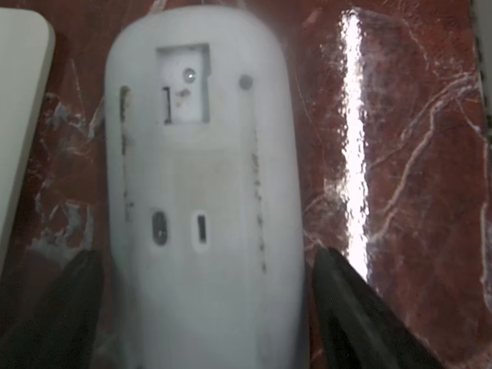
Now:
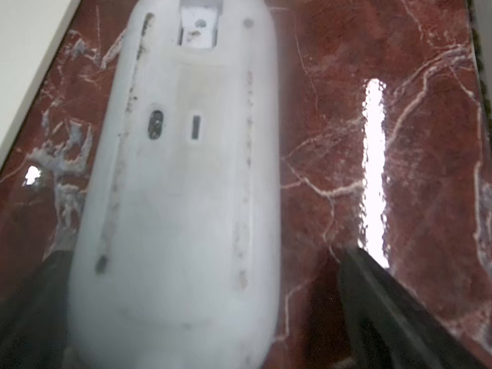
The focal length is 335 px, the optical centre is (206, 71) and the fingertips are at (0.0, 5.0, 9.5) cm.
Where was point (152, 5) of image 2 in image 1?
[125, 72]
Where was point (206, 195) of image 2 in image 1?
[223, 304]
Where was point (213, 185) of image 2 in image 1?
[229, 293]
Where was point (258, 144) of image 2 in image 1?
[272, 245]
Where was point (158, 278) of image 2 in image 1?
out of view
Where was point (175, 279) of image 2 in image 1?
out of view
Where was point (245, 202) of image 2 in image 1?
[264, 311]
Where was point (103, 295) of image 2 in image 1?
out of view
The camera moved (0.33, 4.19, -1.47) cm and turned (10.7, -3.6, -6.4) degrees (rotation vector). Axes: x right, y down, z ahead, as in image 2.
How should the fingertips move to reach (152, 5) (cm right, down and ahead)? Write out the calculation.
Same point in image 1: (125, 72)
Lens distortion: small
Without the rotation = (125, 72) rotated by (-10.7, 3.6, 6.4) degrees = (143, 127)
Shift in y = 127 - 5 = 122 px
Pixels from centre = 127 - 71 = 56 px
Depth = (focal length × move down - pixels from centre × move ahead) / shift = (335 × 4.19 - 56 × (-1.47)) / 122 = (1403.65 - (-82.32)) / 122 = 1485.97 / 122 = 12.2 cm
Right of the camera = (x - centre x) × depth / focal length = (152 - 206) × 12.2 / 335 = -2.0 cm
Down from the camera = (y - centre y) × depth / focal length = (5 - 71) × 12.2 / 335 = -2.4 cm
From the fingertips = (right, down, depth) - fingertips = (-2.0, -2.4, 12.2) - (0.0, 5.0, 9.5) = (-2.0, -7.4, 2.7) cm
Between the fingers? no
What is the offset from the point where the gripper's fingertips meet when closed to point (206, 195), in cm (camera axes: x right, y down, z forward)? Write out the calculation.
Same point in image 1: (223, 304)
Lens distortion: small
Without the rotation = (223, 304) rotated by (-10.7, 3.6, 6.4) degrees = (214, 415)
Shift in y = 415 - 195 = 220 px
Pixels from centre = 415 - 71 = 344 px
Depth = (focal length × move down - pixels from centre × move ahead) / shift = (335 × 4.19 - 344 × (-1.47)) / 220 = (1403.65 - (-505.68)) / 220 = 1909.33 / 220 = 8.7 cm
Right of the camera ≈ 0.0 cm
Down from the camera ≈ 3.0 cm
From the fingertips = (right, down, depth) - fingertips = (0.0, 3.0, 8.7) - (0.0, 5.0, 9.5) = (0.0, -2.0, -0.8) cm
Between the fingers? no
